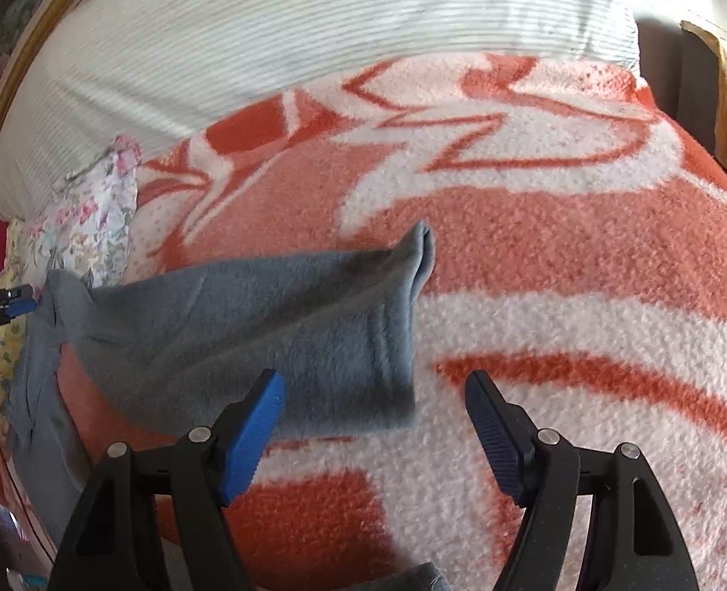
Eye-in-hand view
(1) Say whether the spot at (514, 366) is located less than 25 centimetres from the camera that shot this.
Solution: Yes.
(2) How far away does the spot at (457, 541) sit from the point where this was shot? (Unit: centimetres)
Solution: Approx. 9.7 centimetres.
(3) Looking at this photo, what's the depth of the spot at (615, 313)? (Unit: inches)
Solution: Approx. 4.6 inches.
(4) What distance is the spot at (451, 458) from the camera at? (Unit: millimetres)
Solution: Approx. 117 millimetres.
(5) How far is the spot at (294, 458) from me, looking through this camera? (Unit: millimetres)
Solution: Approx. 140 millimetres.
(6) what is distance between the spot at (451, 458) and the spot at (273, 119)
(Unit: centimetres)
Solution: Approx. 41.4 centimetres.
